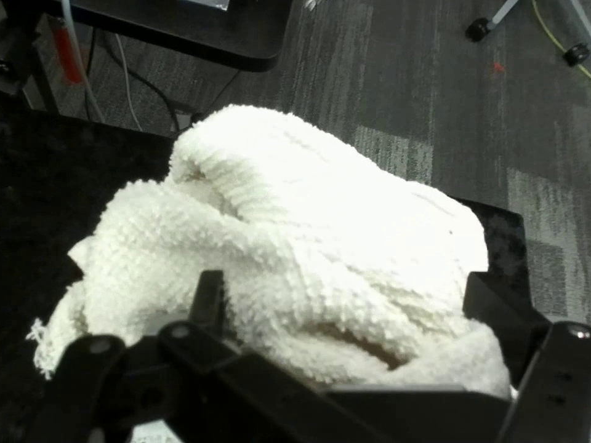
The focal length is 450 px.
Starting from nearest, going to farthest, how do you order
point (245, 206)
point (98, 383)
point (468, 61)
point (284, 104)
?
point (98, 383) < point (245, 206) < point (284, 104) < point (468, 61)

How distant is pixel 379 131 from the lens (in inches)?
59.65

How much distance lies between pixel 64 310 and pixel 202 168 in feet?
0.240

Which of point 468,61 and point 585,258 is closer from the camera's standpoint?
point 585,258

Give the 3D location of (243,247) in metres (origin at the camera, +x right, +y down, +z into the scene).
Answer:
(-0.017, 0.008, 0.145)

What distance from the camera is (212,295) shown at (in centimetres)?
13.6

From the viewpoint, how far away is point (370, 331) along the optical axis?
0.451ft

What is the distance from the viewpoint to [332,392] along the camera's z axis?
9.8cm

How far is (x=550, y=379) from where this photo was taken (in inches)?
3.70

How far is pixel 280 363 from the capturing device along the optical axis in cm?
13.3

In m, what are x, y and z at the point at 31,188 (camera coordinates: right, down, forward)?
(-0.127, -0.016, 0.208)

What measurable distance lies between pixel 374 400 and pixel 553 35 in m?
2.258

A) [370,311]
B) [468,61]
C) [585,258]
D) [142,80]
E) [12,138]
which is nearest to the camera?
[370,311]

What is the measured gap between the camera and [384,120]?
1.536m

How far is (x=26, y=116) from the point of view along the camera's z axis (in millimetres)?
219

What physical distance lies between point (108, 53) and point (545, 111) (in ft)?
5.130

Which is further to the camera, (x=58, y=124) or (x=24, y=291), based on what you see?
(x=58, y=124)

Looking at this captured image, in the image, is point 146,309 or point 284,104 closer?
point 146,309

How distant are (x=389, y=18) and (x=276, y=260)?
5.859ft

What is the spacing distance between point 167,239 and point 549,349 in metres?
0.114

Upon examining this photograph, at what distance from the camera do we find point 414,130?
5.109 ft

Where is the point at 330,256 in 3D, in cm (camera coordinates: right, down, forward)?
(1.1, 1.1, 14.6)

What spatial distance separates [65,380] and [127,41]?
145.9cm
